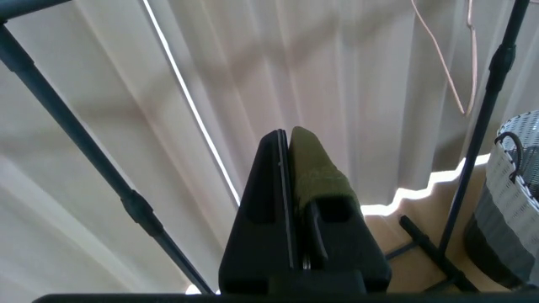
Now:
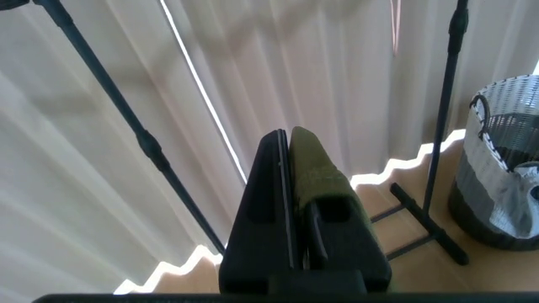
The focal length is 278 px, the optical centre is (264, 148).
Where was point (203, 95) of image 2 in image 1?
[201, 130]
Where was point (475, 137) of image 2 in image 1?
[504, 178]
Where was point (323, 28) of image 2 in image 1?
[339, 56]
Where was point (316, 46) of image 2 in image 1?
[330, 76]
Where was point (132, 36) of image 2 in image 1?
[120, 64]
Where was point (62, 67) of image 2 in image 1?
[33, 100]
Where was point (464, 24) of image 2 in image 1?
[510, 62]
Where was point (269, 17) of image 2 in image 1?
[279, 43]
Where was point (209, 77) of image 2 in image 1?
[209, 110]
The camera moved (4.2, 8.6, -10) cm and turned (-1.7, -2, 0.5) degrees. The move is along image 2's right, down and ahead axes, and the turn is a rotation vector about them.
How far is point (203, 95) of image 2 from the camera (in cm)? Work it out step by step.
In image 1: (201, 130)
Lens distortion: small
Corrected for the turn = (201, 130) rotated by (1.7, 2, -0.5) degrees = (211, 122)
Shift in y = 122 - 95 = 27 px
Pixels from centre = 122 - 148 = -26 px
Depth = (focal length * move down - pixels from centre * move ahead) / shift = (278 * 8.6 - (-26) * (-10)) / 27 = (2390.8 - 260) / 27 = 2130.8 / 27 = 78.9 cm
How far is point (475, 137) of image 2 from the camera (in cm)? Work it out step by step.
In image 1: (504, 178)
Lens distortion: small
Corrected for the turn = (504, 178) rotated by (1.7, 2, -0.5) degrees = (521, 168)
Shift in x = 521 - 475 = 46 px
Pixels from centre = 521 - 264 = 257 px
Depth = (focal length * move right - pixels from centre * move ahead) / shift = (278 * 4.2 - 257 * (-10)) / 46 = (1167.6 - (-2570)) / 46 = 3737.6 / 46 = 81.3 cm
